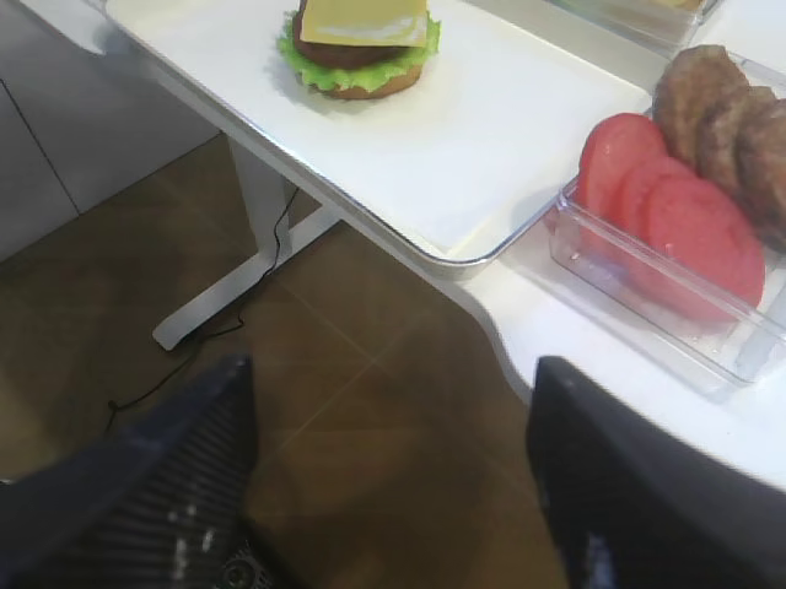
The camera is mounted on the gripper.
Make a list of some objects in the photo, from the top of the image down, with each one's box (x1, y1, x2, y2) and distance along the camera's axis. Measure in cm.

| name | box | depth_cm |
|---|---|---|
| white tray | [107, 0, 650, 264] | 39.1 |
| brown meat patty | [292, 0, 407, 70] | 40.6 |
| green lettuce leaf | [278, 12, 441, 92] | 40.4 |
| brown meat patty | [653, 45, 748, 169] | 35.5 |
| clear plastic container | [549, 58, 786, 383] | 30.1 |
| brown burger bun | [314, 65, 422, 101] | 41.9 |
| brown meat patty | [696, 87, 776, 199] | 34.3 |
| red tomato slice | [577, 113, 667, 218] | 32.1 |
| red tomato slice | [609, 155, 695, 238] | 31.4 |
| red tomato slice | [629, 178, 765, 323] | 32.0 |

